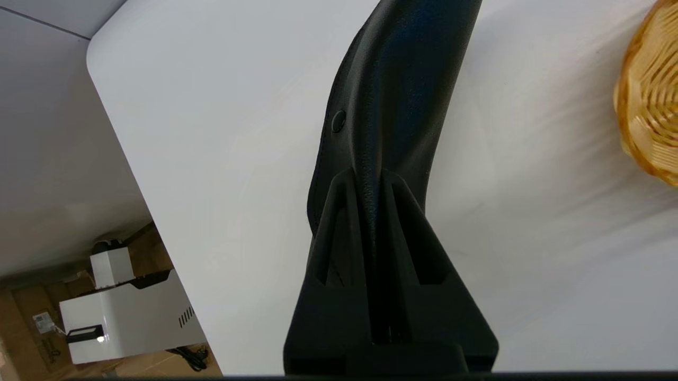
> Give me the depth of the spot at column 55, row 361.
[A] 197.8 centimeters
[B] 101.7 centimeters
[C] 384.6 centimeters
B
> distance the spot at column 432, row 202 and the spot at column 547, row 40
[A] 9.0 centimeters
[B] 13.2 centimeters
B
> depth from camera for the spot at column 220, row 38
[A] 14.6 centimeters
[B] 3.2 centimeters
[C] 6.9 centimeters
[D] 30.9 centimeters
D
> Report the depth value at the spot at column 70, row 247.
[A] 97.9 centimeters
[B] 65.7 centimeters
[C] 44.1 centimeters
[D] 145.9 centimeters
A
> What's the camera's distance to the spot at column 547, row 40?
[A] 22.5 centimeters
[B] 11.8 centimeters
A
